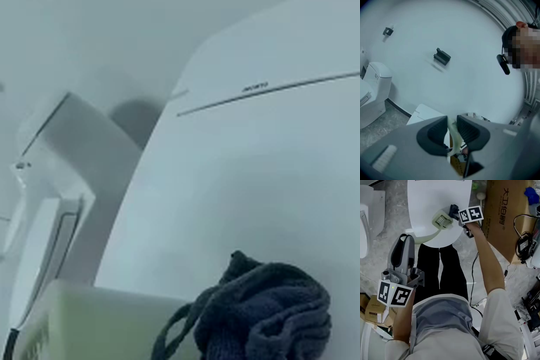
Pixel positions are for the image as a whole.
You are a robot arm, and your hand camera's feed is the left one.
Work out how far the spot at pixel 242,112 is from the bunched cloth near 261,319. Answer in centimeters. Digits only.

22.6

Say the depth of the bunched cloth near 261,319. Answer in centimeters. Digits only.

8.6

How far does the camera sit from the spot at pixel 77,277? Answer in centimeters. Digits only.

77.1

